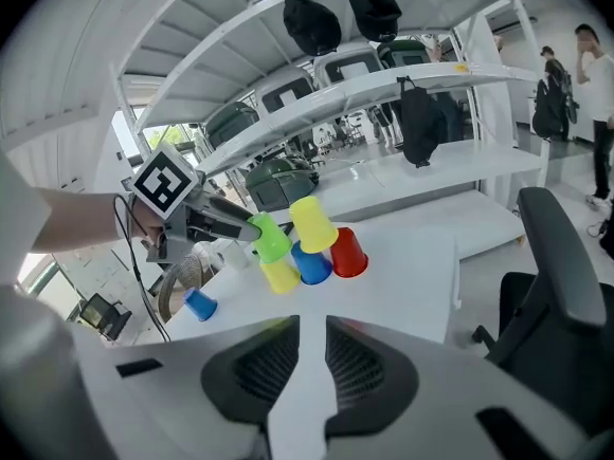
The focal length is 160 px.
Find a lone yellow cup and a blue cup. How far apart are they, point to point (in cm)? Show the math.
Lone yellow cup: pixel (278, 277), depth ≈ 31.8 cm
Blue cup: pixel (311, 264), depth ≈ 30.0 cm
Difference across the image ≈ 7.4 cm
Depth difference = 31.8 - 30.0 = 1.8 cm
Total distance = sqrt(difference across the image^2 + depth difference^2) = sqrt(7.4^2 + 1.8^2) = 7.6 cm
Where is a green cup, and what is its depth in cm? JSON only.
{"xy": [270, 238], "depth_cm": 26.3}
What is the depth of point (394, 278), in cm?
24.6
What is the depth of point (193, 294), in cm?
33.7
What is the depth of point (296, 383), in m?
0.173
